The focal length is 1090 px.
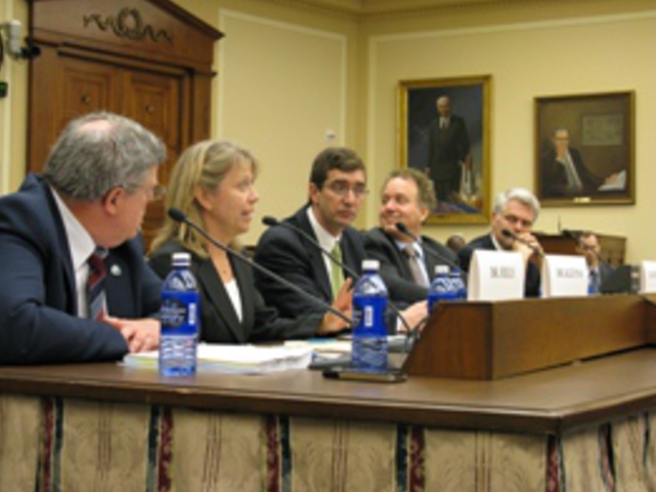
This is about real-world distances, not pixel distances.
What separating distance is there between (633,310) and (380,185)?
316 inches

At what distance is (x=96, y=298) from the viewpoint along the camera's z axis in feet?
9.45

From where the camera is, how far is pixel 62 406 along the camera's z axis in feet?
7.32

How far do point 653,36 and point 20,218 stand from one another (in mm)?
8580

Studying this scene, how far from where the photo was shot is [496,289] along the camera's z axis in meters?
2.54

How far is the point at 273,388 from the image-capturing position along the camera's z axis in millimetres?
2074

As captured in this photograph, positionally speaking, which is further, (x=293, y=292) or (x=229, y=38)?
(x=229, y=38)

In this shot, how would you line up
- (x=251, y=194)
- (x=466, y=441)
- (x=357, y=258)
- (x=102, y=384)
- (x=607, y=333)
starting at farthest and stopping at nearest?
(x=357, y=258), (x=251, y=194), (x=607, y=333), (x=102, y=384), (x=466, y=441)

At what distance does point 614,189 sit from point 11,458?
868 centimetres

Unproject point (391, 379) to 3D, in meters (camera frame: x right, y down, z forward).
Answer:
(0.13, 0.27, 2.17)

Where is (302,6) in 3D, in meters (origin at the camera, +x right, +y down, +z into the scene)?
(-0.25, -2.38, 10.83)

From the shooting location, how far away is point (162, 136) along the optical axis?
9.63 m

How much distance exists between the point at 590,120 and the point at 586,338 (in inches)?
307

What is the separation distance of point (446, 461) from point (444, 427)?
0.06m

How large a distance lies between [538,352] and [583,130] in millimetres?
8189

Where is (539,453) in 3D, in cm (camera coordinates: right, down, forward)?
(34, 33, 176)

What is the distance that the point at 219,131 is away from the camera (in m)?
10.1

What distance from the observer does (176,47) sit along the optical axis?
31.6ft

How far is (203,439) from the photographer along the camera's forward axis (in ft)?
6.77

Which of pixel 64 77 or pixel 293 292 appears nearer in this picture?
pixel 293 292

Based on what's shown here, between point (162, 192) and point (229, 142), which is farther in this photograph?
point (229, 142)

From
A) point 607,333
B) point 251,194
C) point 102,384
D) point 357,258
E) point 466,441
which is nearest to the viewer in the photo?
point 466,441

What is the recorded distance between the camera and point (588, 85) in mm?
10375
